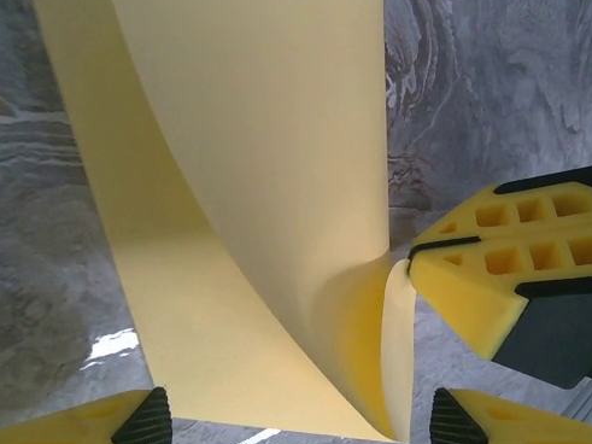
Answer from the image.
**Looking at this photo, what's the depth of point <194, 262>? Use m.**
It's 0.11 m away.

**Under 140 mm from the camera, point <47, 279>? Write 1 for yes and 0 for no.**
1

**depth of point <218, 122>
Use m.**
About 0.11 m from the camera.

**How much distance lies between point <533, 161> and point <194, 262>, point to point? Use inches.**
Around 8 in.

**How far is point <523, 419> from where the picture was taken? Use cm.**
Roughly 7 cm.

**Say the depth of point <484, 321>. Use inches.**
6 in or so.

